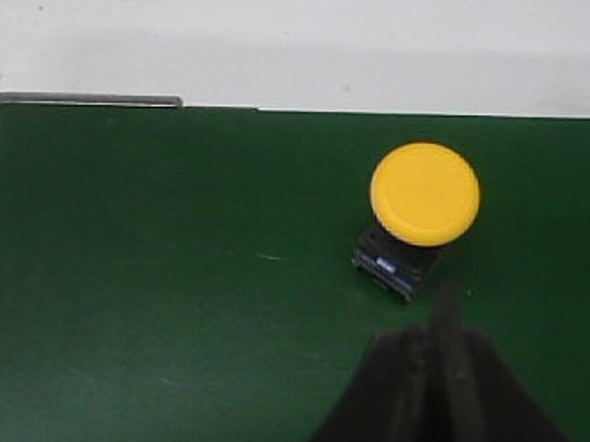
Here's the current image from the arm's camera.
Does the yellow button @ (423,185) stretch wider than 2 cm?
Yes.
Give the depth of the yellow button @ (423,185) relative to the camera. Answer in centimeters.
30.7
